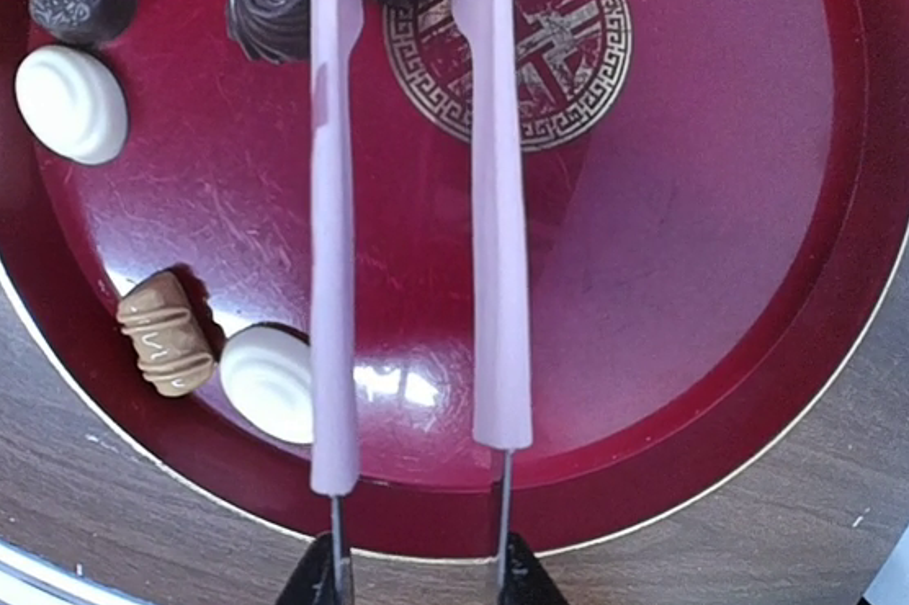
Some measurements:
If the robot was trying to centre the red plate at x=723, y=22, did its aim overshoot to the left? Answer: yes
Turned upside down by a half turn, would the image show the red plate at x=723, y=22 in its left half? Answer: yes
